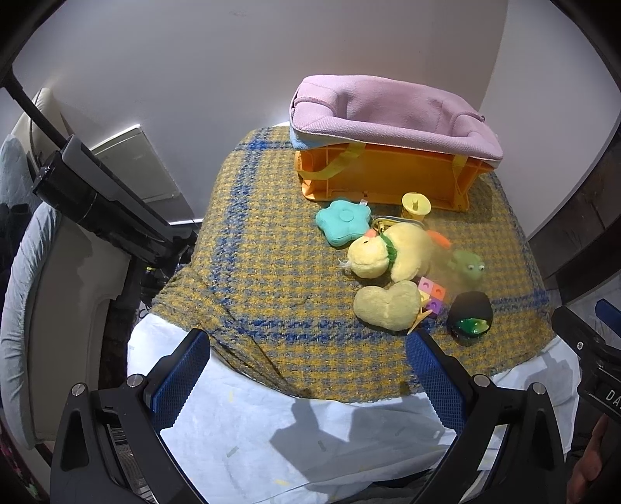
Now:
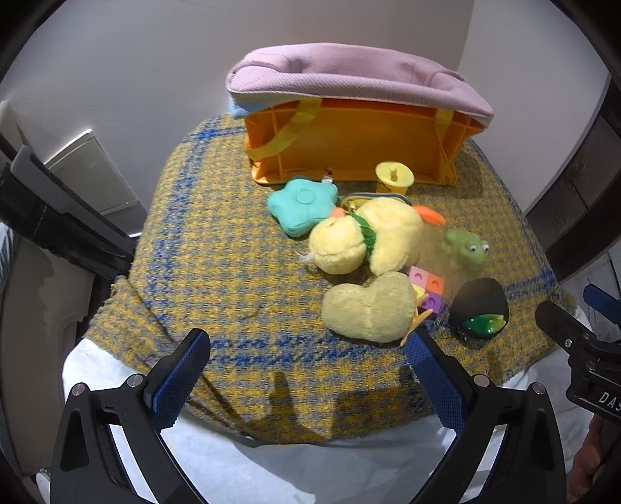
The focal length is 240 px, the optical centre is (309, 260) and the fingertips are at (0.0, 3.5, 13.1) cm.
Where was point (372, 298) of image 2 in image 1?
[390, 297]
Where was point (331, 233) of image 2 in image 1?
[365, 249]
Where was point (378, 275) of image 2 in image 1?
[396, 282]
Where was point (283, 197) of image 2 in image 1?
[329, 214]
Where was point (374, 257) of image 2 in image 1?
[394, 269]
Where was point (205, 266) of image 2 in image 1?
[263, 263]
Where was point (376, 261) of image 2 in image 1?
[395, 272]
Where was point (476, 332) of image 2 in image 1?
[464, 331]
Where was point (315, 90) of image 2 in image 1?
[362, 137]
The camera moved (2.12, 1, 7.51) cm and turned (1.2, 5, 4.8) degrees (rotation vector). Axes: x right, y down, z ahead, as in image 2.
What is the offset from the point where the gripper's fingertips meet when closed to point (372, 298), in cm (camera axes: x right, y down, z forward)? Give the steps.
Match in image 1: (390, 297)
Lens distortion: small
Without the rotation = (390, 297) rotated by (-1.2, -5, -4.8) degrees = (370, 295)
Shift in y = 295 - 298 = -3 px, too small to triangulate
Estimated depth ~ 17.3 cm
Right of the camera ~ 4.7 cm
Down from the camera ~ 2.8 cm
Offset = (right, down, depth) - fingertips = (4.7, 2.8, 17.3) - (0.0, 3.5, 13.1) = (4.7, -0.7, 4.2) cm
Would closing now pinch that exact spot? no
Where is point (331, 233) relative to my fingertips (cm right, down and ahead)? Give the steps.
Match in image 1: (365, 249)
Lens distortion: small
Without the rotation = (365, 249) rotated by (-1.2, -5, -4.8) degrees = (342, 250)
Shift in y = 250 - 233 = 17 px
Pixels from centre = 250 - 260 = -10 px
Depth = (focal length * move down - pixels from centre * move ahead) / shift = (240 * 1 - (-10) * 7.51) / 17 = (240 - (-75.1)) / 17 = 315.1 / 17 = 18.5 cm
Right of the camera = (x - centre x) * depth / focal length = (331 - 309) * 18.5 / 240 = 1.7 cm
Down from the camera = (y - centre y) * depth / focal length = (233 - 260) * 18.5 / 240 = -2.1 cm
Offset = (right, down, depth) - fingertips = (1.7, -2.1, 18.5) - (0.0, 3.5, 13.1) = (1.7, -5.6, 5.4) cm
Would closing now pinch that exact spot? no
